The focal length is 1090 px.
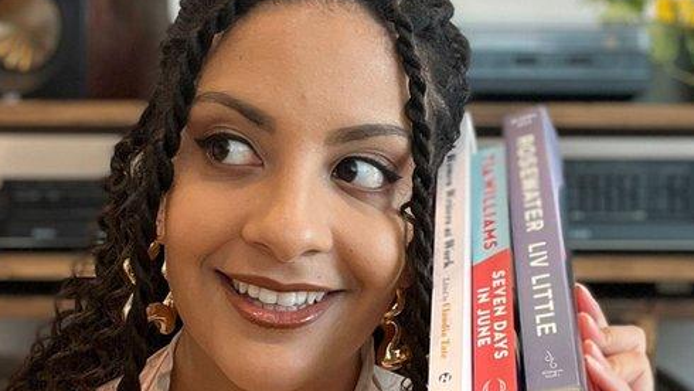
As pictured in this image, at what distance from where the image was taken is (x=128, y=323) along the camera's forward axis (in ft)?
2.24

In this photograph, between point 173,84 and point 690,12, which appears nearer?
point 173,84

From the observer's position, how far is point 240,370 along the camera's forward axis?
64 cm

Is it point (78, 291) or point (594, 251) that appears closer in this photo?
point (78, 291)

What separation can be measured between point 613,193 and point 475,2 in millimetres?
448

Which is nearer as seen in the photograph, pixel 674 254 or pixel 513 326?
pixel 513 326

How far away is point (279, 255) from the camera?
0.62 m

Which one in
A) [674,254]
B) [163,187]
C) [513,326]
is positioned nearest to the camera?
[513,326]

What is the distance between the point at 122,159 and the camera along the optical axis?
2.45 feet

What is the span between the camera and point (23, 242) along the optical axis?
4.28 feet

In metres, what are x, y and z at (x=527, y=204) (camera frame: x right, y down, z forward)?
(0.11, 0.01, 0.65)

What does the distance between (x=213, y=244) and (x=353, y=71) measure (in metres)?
0.13

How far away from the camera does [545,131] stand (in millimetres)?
750

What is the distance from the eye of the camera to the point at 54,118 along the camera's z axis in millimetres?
1264

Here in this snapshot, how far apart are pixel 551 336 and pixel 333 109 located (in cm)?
18

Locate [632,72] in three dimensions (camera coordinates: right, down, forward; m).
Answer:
(0.33, -0.14, 1.26)

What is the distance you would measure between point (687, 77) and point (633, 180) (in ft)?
0.51

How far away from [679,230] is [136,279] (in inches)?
30.3

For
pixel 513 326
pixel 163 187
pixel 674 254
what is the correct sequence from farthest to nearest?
pixel 674 254, pixel 163 187, pixel 513 326

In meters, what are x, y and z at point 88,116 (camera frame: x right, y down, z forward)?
(-0.29, -0.09, 1.26)

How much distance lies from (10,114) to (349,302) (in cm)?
73

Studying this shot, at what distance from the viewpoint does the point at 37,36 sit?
1.38 m

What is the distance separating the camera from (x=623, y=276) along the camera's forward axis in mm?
1202
